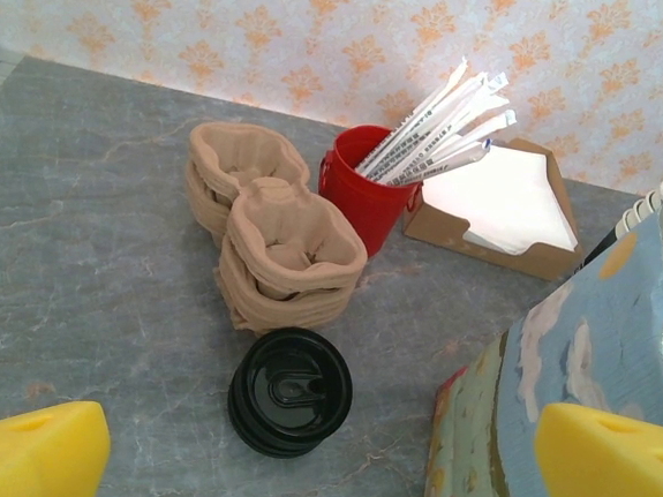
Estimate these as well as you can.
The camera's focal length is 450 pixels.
Give a pixel on the black lids, and its distance along the optical axis in centimeters. Answer "can't see it" if you can't see it.
=> 288,390, 35.4 centimeters
